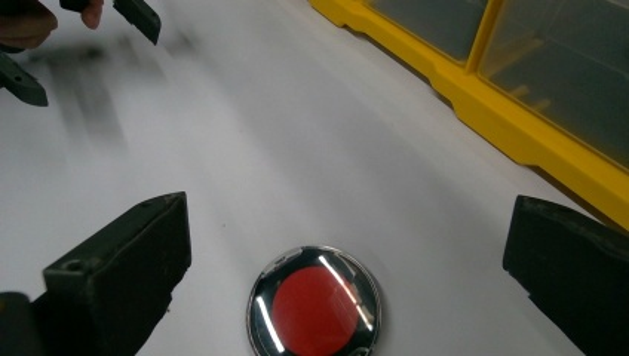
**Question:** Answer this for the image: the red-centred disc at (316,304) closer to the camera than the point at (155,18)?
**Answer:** yes

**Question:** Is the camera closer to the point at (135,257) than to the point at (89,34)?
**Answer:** yes

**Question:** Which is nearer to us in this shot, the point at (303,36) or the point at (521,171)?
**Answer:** the point at (521,171)

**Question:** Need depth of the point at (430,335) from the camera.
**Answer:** 14.5 cm

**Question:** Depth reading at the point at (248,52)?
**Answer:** 28.5 cm

